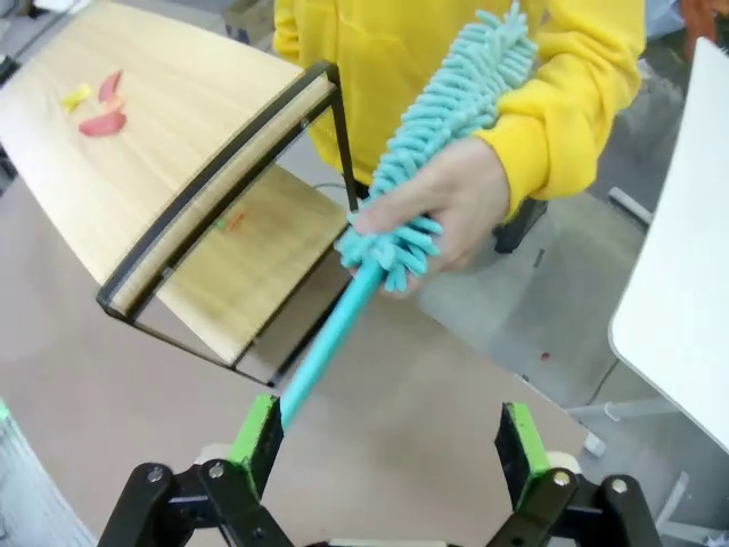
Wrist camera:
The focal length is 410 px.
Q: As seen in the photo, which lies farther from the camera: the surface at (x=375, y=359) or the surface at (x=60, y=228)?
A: The surface at (x=375, y=359)
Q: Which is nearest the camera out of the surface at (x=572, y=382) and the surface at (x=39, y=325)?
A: The surface at (x=39, y=325)
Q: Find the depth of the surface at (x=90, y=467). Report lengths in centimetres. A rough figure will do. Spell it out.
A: Forty-nine centimetres
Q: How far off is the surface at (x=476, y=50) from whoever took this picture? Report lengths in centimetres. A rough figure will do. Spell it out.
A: Twenty-seven centimetres
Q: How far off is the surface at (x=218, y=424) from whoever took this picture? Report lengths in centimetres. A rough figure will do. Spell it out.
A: Fifty-one centimetres
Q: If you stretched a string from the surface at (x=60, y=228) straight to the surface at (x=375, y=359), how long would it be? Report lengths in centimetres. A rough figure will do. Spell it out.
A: Forty centimetres
